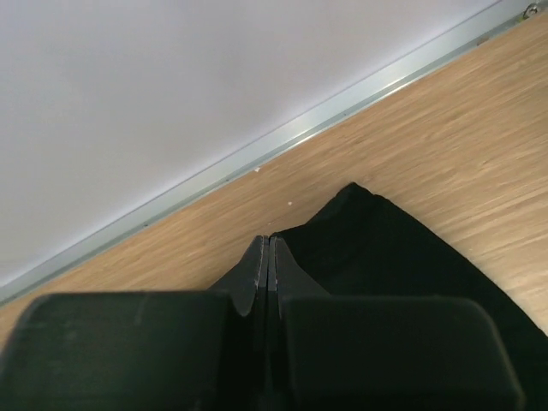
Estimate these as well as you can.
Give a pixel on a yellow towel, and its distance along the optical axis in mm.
I'd need a view that shows the yellow towel, and this one doesn't.

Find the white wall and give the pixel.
column 171, row 86

